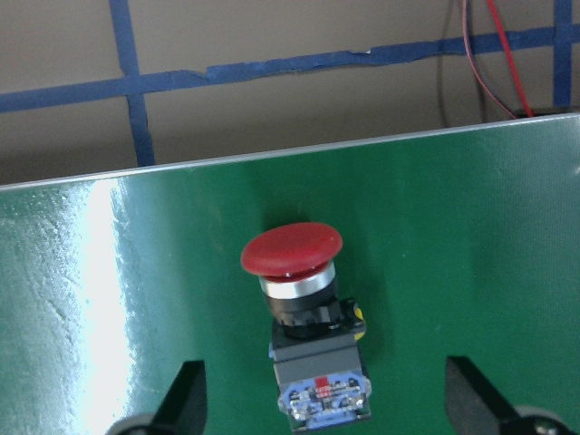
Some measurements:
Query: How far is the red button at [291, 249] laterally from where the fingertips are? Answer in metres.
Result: 0.012 metres to the left
